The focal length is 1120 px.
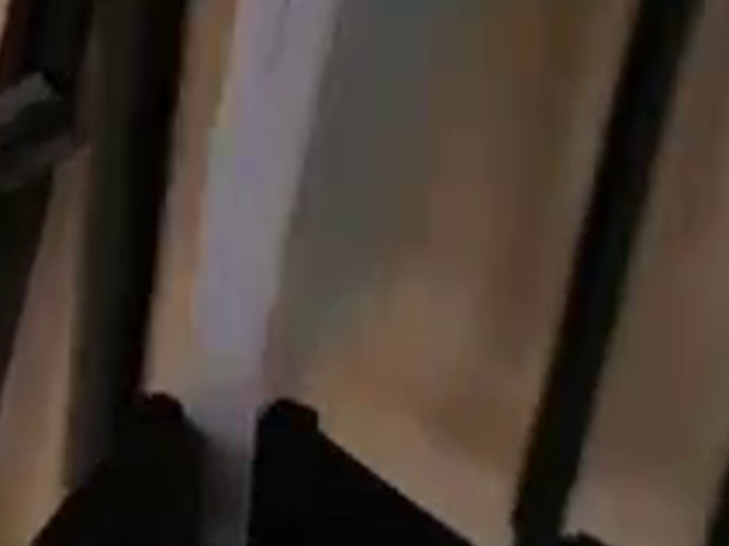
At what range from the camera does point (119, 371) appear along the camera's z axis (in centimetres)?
32.6

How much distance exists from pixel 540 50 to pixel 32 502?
206 millimetres

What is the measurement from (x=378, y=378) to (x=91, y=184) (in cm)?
10.1

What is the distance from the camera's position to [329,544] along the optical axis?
3.03 inches

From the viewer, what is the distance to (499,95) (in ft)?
1.03

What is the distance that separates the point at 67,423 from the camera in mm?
342

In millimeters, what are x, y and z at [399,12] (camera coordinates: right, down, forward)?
(8, -69, 306)

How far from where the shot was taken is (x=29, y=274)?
0.33 metres

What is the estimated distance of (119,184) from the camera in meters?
0.31

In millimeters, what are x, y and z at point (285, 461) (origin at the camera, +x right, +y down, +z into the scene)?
(-7, 15, 92)

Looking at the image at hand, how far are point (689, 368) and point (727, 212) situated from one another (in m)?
0.04

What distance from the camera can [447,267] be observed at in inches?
12.88

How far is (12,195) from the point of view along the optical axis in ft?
1.02

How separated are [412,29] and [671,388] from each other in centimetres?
12.3

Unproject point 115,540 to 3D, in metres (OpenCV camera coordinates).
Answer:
(-0.017, 0.018, 0.074)

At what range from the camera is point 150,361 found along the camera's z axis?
0.33 meters

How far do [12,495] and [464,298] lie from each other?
15.7cm
